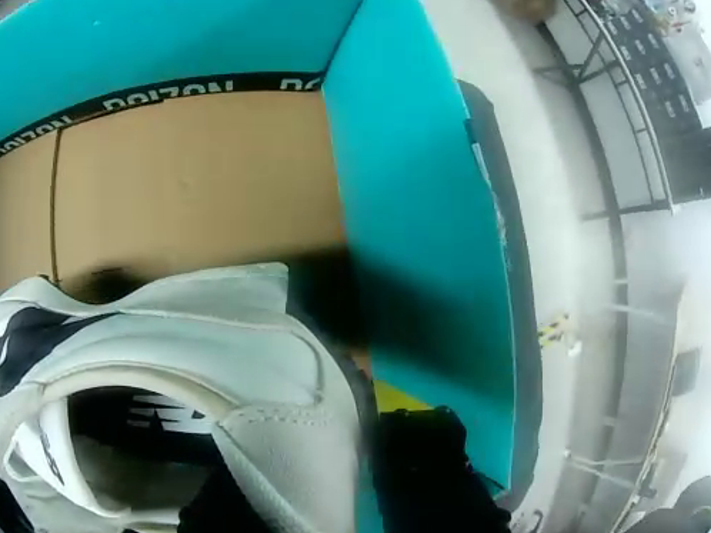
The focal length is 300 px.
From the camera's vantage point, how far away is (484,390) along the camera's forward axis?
4.56 inches

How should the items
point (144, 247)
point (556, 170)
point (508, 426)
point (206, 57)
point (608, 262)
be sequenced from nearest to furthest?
point (508, 426) < point (206, 57) < point (144, 247) < point (556, 170) < point (608, 262)

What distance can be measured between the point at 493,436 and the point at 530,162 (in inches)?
70.87

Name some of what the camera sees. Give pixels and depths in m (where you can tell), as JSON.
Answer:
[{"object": "off-white shoe", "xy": [189, 352]}, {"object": "open teal shoebox", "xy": [404, 209], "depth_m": 0.154}]

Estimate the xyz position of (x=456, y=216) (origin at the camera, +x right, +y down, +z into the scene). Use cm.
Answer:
(4.1, -2.0, 11.7)

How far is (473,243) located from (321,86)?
0.201 meters

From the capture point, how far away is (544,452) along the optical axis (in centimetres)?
152.7

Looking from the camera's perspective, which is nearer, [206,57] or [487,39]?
[206,57]

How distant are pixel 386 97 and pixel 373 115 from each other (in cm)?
1.9

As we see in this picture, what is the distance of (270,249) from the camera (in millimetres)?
217

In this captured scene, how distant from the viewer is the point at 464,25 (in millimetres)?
1388

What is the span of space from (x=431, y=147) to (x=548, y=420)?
217.2cm

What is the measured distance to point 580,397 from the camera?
1.667 metres

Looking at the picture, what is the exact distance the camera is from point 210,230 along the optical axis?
0.202 metres

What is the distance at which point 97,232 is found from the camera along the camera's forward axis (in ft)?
0.554

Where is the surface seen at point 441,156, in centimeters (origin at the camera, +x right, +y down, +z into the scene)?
(3.6, -4.6, 11.7)

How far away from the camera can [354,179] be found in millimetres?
206
